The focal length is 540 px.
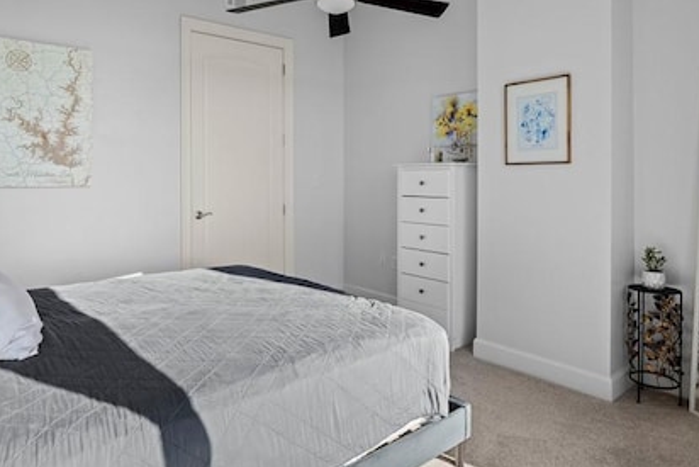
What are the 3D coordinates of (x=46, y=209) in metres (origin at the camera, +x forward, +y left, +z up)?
(3.47, 1.91, 0.16)

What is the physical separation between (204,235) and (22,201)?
1.24 m

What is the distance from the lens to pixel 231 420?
1.53 metres

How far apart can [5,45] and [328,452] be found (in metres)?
3.07

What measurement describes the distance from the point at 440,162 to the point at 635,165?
4.58 ft

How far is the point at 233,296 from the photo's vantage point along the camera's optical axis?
253cm

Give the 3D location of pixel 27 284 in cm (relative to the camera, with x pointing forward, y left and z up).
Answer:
(345, 200, -30)

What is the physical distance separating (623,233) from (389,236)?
6.62ft

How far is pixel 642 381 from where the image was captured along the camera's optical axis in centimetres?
304

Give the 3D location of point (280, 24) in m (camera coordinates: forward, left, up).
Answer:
(4.43, 0.58, 1.77)

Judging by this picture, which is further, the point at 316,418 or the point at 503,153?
the point at 503,153

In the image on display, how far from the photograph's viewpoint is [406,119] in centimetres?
443

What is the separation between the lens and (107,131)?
12.0 ft

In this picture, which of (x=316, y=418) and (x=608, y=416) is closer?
(x=316, y=418)

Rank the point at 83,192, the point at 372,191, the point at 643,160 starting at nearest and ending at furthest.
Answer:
the point at 643,160
the point at 83,192
the point at 372,191

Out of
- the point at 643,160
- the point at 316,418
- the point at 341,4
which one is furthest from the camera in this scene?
the point at 643,160

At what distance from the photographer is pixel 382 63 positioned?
15.0ft

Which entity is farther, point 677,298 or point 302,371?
point 677,298

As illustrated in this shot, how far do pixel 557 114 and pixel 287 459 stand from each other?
7.87ft

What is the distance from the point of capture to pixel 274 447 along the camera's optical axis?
63.4 inches

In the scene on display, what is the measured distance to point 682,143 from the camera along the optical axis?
9.35ft

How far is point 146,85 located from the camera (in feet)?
12.4

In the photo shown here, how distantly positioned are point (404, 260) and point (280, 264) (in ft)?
3.91
